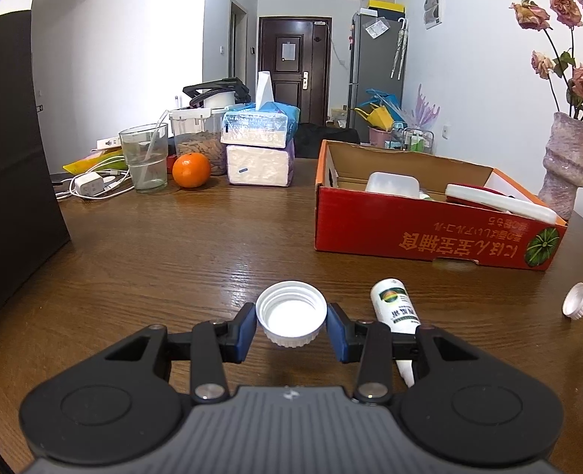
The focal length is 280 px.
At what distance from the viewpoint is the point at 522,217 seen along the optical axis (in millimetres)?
225

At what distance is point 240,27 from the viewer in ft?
10.28

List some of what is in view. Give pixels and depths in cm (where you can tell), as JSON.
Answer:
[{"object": "green label", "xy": [395, 305], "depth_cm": 18.3}, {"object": "red cardboard box", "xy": [425, 234], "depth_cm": 25.8}, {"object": "glass", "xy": [144, 158]}, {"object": "white screw cap", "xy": [291, 313], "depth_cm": 14.8}, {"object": "charger", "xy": [86, 186], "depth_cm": 39.4}]

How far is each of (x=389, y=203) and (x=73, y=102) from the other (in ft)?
12.61

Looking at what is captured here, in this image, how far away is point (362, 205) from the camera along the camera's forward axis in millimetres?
251

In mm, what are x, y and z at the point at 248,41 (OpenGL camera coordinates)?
(-640, 2884, -3357)

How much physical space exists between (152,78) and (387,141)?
2.38m

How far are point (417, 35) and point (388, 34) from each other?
0.42 m

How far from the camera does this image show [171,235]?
0.31 metres

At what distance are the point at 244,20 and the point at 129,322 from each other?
4.32 meters

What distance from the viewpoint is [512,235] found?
0.24 metres

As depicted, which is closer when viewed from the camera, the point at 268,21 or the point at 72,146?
the point at 72,146

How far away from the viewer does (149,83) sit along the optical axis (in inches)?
89.12

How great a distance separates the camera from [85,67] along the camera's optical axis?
211.9 cm

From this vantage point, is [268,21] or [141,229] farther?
[268,21]

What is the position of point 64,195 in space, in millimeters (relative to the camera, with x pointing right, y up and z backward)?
(-452, 84, -417)

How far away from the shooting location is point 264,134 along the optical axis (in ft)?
1.30
